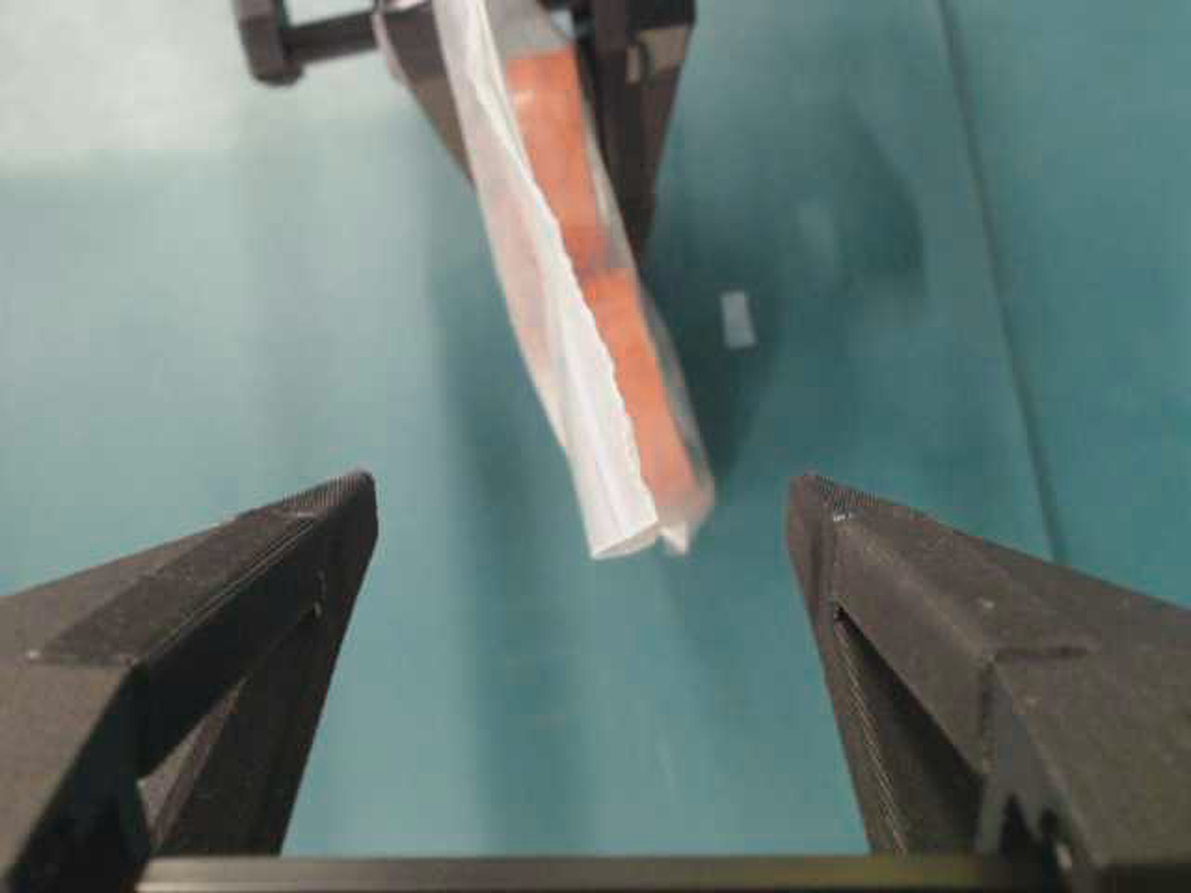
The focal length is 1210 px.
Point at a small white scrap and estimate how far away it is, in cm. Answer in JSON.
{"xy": [734, 302], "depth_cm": 40.0}
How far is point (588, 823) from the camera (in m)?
0.373
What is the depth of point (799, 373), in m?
0.395
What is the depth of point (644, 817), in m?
0.372
